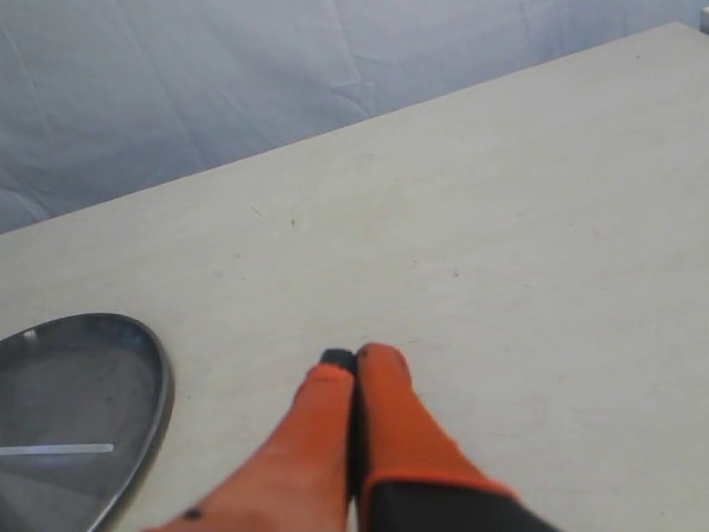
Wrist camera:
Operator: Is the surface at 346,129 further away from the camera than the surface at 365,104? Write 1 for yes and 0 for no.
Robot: 0
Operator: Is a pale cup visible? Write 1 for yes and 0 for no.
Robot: 0
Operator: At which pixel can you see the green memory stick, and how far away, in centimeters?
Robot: green memory stick not visible
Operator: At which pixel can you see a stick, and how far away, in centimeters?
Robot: 48,449, 39.6 cm
